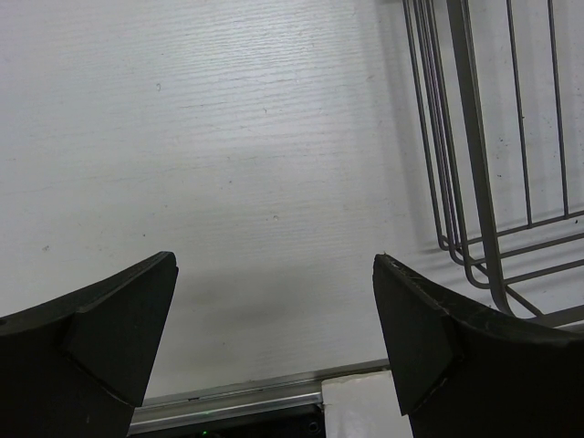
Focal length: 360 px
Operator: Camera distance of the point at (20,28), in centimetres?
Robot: About 23.5 cm
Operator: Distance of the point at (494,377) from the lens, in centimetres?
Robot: About 6.2 cm
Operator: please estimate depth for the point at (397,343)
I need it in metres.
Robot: About 0.116 m
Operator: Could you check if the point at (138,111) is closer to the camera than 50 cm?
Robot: Yes
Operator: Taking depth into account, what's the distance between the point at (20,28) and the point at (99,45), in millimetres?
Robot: About 51 mm
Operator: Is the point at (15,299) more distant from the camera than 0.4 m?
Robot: No
